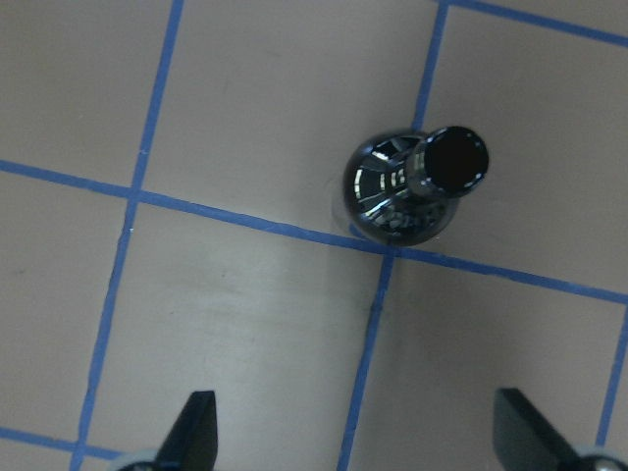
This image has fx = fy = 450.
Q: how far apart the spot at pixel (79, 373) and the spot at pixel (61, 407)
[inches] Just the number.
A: 1.4
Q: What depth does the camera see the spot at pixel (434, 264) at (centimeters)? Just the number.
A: 42.8
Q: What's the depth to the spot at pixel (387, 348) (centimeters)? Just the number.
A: 42.6
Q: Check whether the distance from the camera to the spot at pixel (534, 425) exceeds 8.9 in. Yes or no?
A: no
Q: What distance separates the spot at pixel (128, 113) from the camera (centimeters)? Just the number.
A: 41.4
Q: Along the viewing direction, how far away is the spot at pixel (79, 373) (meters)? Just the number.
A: 0.415
